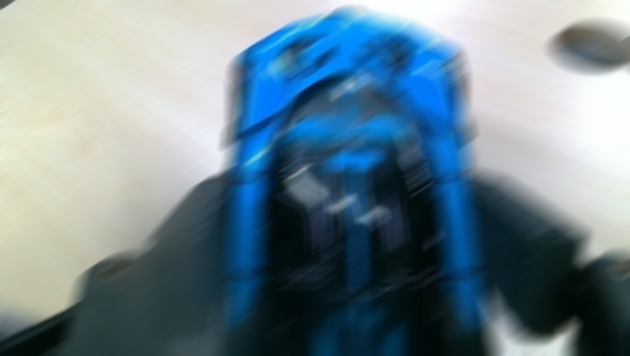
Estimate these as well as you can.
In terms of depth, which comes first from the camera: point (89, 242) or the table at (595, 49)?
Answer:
point (89, 242)
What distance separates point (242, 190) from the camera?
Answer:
80 millimetres
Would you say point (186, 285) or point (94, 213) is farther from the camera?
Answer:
point (94, 213)
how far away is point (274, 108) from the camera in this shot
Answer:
86 millimetres
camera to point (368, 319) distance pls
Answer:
75 millimetres
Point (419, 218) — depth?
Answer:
81 millimetres
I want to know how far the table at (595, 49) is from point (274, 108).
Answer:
283 millimetres
